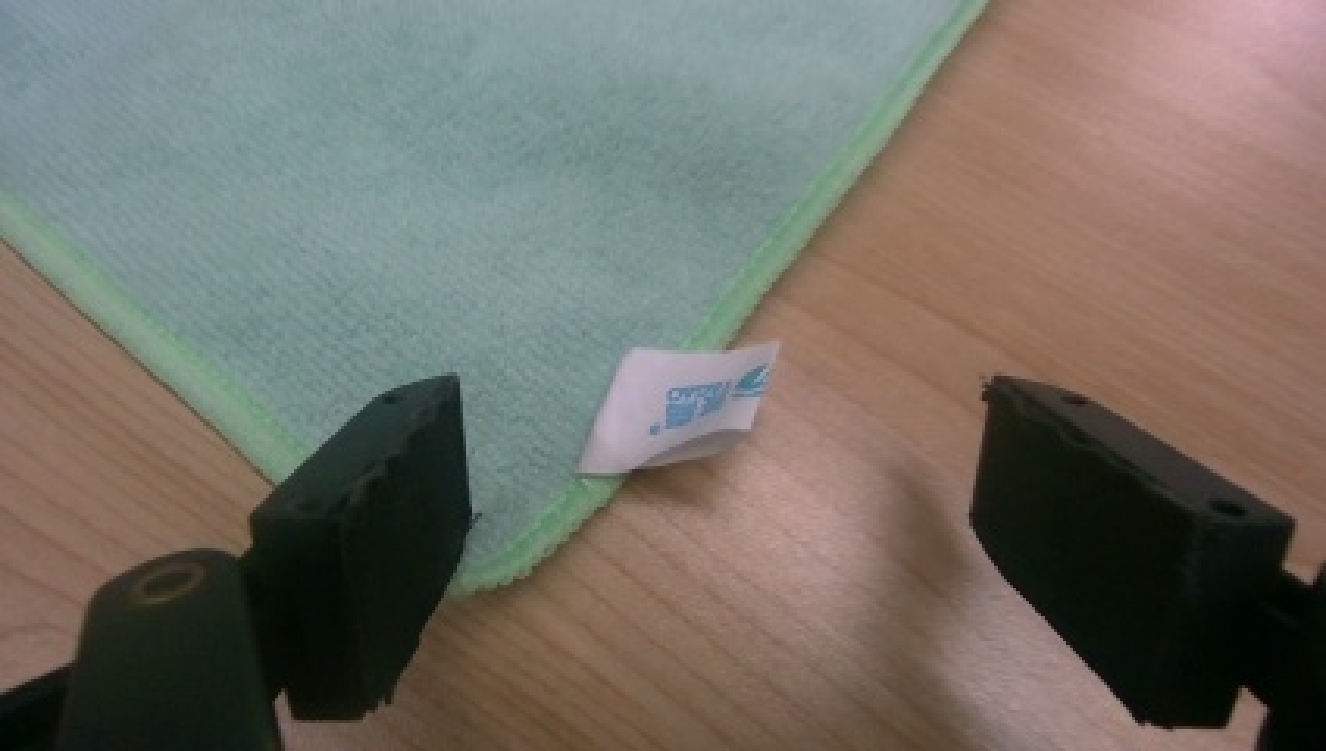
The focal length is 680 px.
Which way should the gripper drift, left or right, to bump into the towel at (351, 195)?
Left
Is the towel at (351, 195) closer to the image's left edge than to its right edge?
Yes
